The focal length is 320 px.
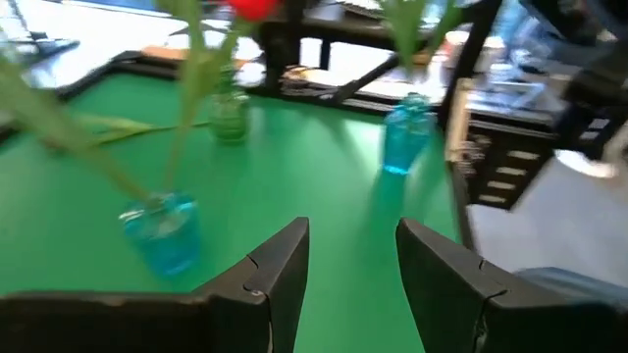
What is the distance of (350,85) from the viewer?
0.64 metres

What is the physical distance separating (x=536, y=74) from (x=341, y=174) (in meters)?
2.80

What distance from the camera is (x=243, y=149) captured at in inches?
21.60

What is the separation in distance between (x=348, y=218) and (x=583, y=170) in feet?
7.50

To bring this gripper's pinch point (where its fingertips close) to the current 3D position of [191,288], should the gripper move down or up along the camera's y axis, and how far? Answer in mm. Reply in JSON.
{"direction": "down", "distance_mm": 102}

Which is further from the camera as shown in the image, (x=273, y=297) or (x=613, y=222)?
(x=613, y=222)

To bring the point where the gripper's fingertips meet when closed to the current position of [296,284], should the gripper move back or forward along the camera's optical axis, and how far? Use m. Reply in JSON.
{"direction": "back", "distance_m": 0.019}

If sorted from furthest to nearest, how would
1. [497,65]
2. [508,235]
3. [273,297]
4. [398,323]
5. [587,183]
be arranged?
[497,65] > [587,183] > [508,235] > [398,323] > [273,297]

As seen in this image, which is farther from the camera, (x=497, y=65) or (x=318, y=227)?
(x=497, y=65)

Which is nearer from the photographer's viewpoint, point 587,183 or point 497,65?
point 587,183

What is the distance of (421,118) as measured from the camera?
1.534 ft

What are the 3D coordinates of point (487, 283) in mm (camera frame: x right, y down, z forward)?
(34, 20, 62)

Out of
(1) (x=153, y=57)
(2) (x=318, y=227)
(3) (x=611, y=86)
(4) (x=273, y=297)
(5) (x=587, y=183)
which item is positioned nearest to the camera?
(4) (x=273, y=297)

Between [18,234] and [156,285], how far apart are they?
7.60 inches

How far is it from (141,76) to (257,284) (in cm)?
78.1

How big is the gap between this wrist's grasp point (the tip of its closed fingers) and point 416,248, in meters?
0.03

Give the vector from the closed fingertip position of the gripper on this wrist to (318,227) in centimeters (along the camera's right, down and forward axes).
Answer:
(-0.7, 4.6, 32.7)

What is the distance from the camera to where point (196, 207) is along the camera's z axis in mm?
444

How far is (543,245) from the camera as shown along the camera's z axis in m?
1.52

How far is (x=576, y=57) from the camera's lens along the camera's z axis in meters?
2.25

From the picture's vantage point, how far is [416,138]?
46.9cm

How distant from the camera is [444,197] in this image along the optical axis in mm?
505

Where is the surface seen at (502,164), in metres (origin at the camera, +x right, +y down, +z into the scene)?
(0.397, -0.035, 0.674)

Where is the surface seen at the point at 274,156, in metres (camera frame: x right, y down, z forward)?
(-0.072, -0.041, 0.543)

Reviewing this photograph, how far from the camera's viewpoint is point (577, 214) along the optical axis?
1.71 metres

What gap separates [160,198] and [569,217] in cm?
203.8

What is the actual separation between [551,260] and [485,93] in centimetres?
164.2
